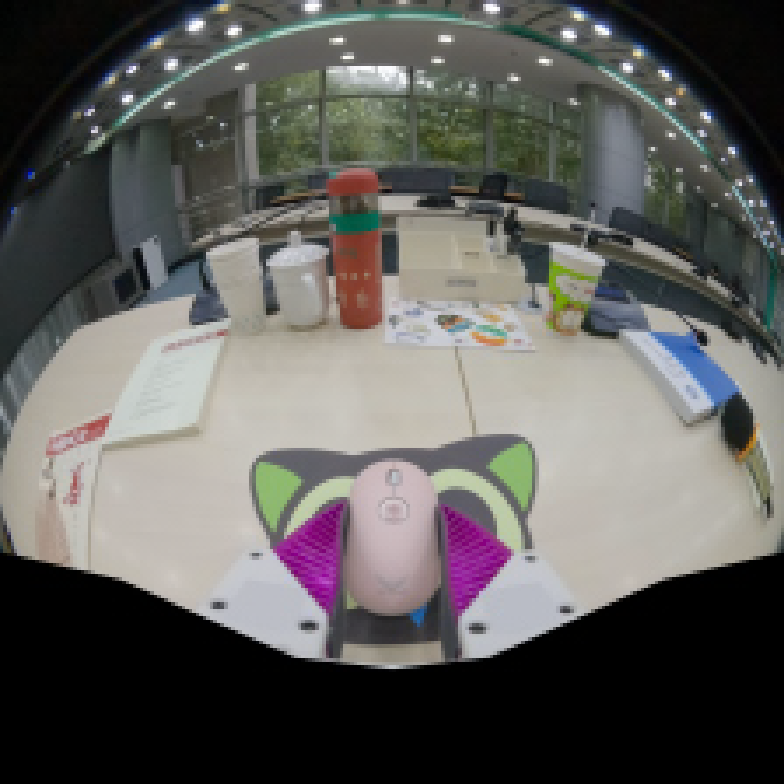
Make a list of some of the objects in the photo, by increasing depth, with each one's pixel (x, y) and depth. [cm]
1. cat-shaped mouse pad: [491, 481], 24.1 cm
2. red thermos bottle: [351, 197], 31.1 cm
3. white booklet: [166, 393], 31.8 cm
4. white paper cup: [575, 271], 33.2 cm
5. white paper cup: [236, 267], 35.6 cm
6. white ceramic mug: [302, 292], 38.3 cm
7. sticker sheet: [407, 323], 43.9 cm
8. beige storage box: [439, 257], 49.4 cm

